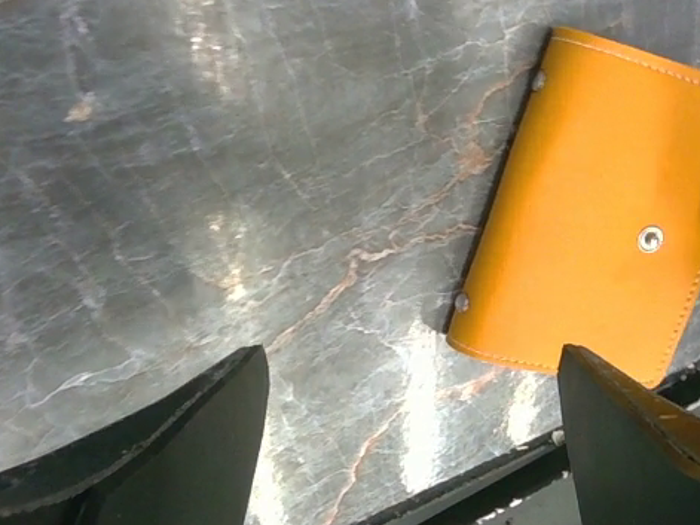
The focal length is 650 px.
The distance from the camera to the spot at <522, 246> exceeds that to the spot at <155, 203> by 4.2 centimetres.
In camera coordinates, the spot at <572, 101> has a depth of 18.1 centimetres.
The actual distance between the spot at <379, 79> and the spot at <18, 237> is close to 9.0 centimetres.
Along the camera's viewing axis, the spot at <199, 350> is 17.4 centimetres out.
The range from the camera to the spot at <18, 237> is 14.2 centimetres.
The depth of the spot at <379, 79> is 16.6 centimetres.
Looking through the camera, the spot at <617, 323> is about 20.4 centimetres away.
